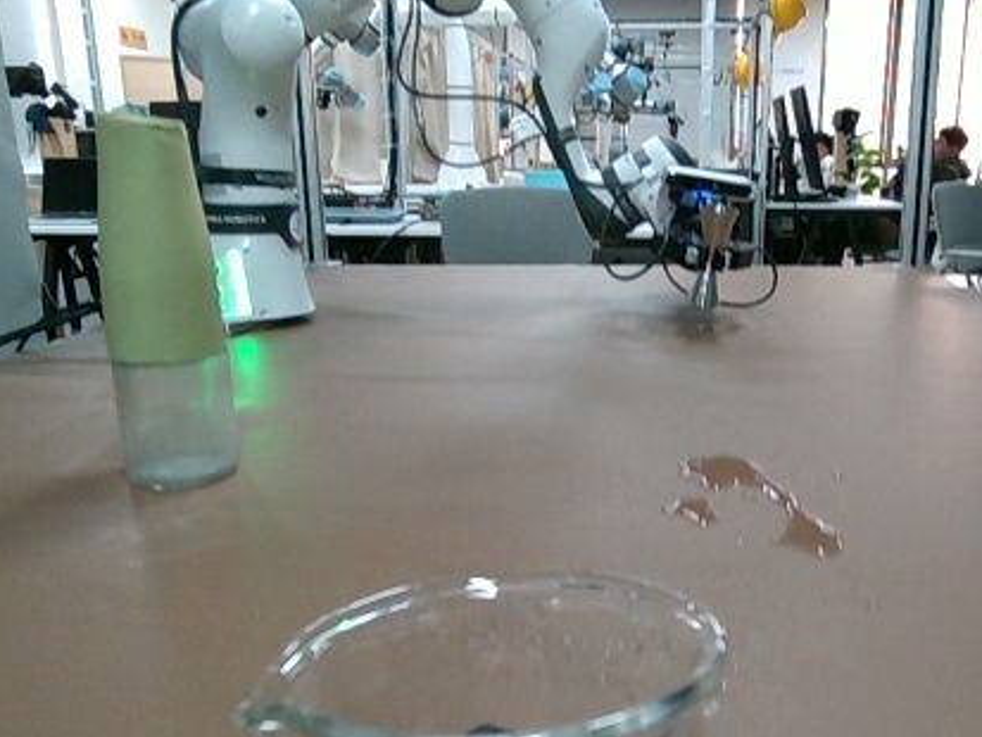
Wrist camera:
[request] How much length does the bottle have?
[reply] 23.5 centimetres
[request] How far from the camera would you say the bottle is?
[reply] 56.7 centimetres
